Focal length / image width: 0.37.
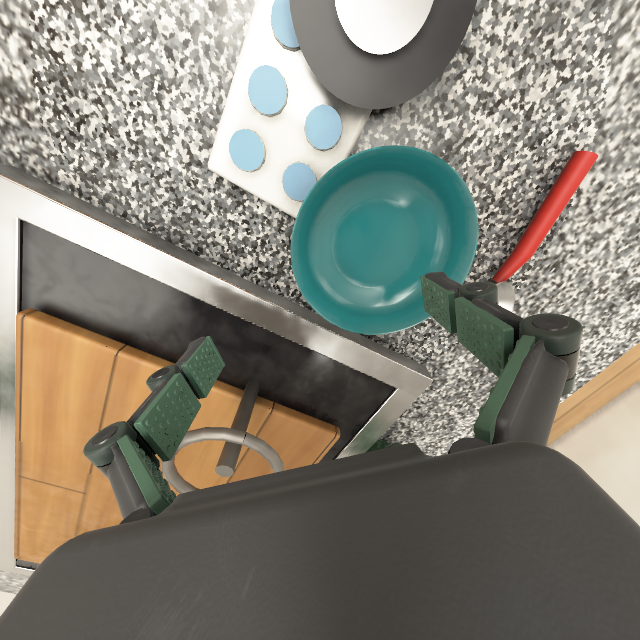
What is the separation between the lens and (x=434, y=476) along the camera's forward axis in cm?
3.9

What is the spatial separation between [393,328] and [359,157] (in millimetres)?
172

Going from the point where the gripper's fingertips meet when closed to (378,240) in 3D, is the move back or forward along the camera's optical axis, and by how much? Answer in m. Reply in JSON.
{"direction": "forward", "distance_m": 0.120}

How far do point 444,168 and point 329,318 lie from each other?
0.566ft

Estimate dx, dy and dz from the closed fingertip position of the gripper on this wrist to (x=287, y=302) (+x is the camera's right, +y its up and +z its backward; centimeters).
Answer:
(-4.1, 2.6, -18.0)

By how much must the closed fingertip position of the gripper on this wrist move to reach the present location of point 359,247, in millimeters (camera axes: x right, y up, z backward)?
(47, 84, -123)

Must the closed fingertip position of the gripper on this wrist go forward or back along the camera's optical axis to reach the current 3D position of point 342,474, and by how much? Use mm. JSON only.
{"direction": "back", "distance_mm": 123}

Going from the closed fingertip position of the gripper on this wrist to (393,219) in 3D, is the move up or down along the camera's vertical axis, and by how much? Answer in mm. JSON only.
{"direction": "up", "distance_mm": 110}

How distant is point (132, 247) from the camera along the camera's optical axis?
29.5 cm

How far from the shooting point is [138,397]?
37.6 cm

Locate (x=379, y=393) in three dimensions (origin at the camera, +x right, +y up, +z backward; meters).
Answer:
(0.091, -0.113, -0.400)

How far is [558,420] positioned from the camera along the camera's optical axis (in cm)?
172.1

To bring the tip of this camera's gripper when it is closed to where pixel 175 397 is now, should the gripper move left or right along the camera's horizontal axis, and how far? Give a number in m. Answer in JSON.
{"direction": "left", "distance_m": 0.068}

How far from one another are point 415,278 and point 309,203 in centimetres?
14.9

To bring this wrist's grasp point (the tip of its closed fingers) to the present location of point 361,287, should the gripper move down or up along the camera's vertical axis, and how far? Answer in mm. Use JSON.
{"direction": "up", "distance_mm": 41}

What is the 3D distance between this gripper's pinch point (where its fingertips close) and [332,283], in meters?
0.145

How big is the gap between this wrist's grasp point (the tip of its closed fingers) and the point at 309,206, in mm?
131

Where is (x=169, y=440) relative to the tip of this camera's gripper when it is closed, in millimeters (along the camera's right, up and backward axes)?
(-65, -52, 53)

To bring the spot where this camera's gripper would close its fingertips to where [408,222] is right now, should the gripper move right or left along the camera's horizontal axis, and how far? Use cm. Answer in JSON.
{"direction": "right", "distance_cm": 9.8}

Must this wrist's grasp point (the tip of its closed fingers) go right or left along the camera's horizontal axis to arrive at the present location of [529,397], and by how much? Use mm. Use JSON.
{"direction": "right", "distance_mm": 60}
